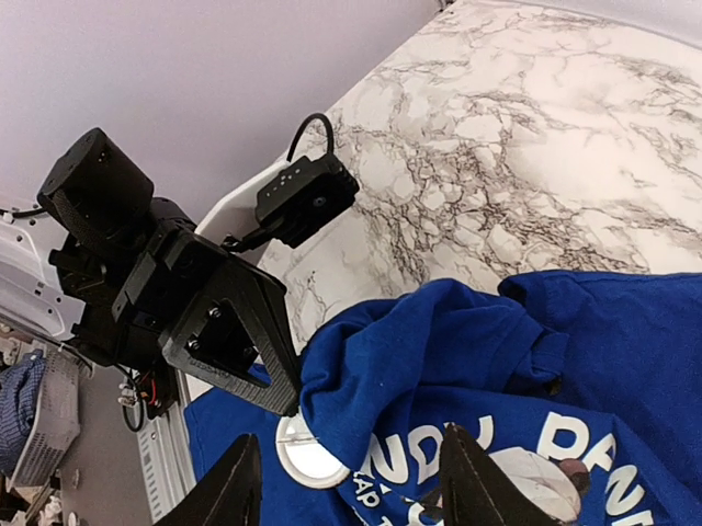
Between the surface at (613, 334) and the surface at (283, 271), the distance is 0.339 m.
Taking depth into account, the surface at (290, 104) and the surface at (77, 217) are 0.492 m apart.
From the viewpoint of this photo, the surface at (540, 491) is 0.151 m away.
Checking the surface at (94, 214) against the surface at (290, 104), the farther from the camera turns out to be the surface at (290, 104).
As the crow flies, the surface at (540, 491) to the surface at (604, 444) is 0.043 m.
